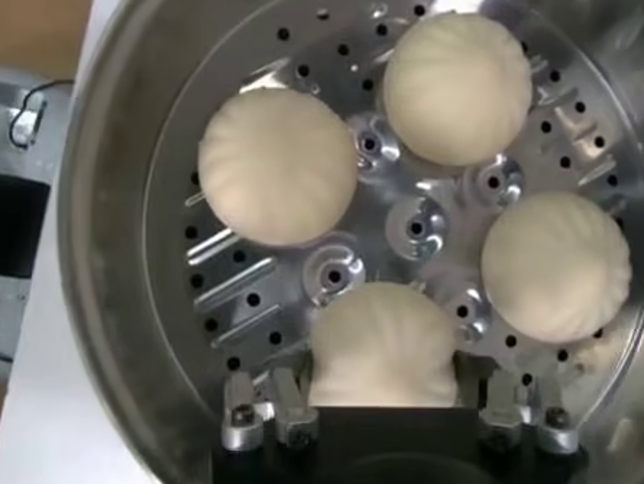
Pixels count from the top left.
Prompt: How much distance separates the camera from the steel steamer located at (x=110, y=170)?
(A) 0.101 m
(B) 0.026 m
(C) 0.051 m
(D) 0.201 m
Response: (D)

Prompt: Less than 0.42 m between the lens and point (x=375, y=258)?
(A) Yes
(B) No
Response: (A)

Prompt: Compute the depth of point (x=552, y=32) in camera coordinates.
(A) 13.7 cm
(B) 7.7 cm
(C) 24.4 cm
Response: (C)

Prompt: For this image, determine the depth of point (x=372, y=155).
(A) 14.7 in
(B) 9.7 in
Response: (B)

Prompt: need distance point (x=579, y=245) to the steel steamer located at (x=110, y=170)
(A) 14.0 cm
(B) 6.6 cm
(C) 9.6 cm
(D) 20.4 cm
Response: (D)

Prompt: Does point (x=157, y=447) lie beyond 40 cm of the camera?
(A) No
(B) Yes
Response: (A)

